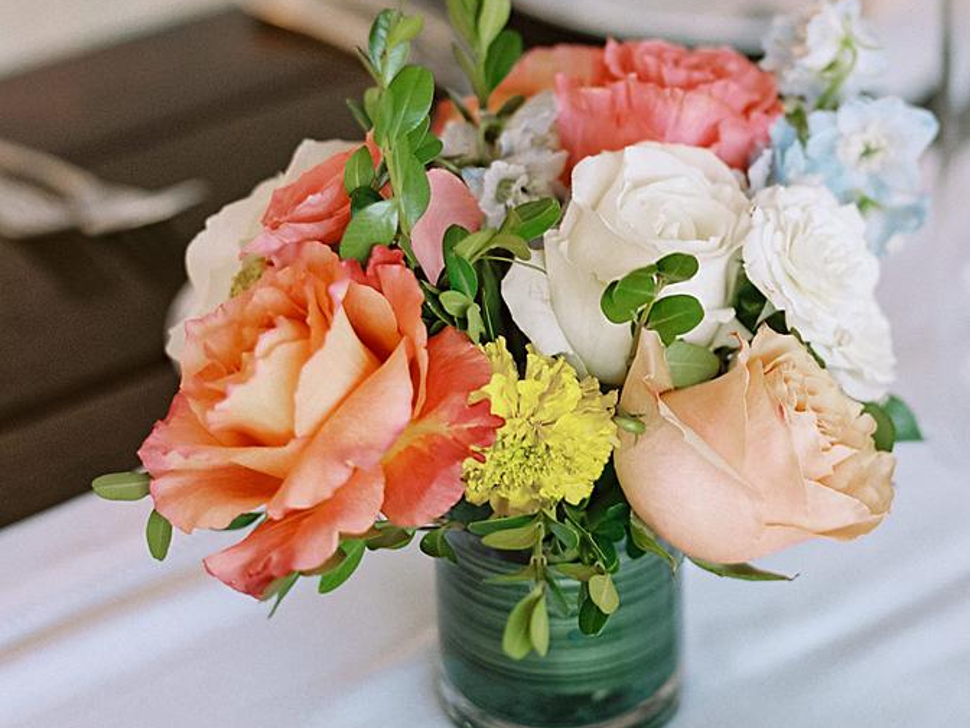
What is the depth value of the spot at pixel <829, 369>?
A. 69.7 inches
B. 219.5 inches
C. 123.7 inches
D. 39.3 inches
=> D
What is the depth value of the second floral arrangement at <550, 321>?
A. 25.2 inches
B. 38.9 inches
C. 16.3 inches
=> B
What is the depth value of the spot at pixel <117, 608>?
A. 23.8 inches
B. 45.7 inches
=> B
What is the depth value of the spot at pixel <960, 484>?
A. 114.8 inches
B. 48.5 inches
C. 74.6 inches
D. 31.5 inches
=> B
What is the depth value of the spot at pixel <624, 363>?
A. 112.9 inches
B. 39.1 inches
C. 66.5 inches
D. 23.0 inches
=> B
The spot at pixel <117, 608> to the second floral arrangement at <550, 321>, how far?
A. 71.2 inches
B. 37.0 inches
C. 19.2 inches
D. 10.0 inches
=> D
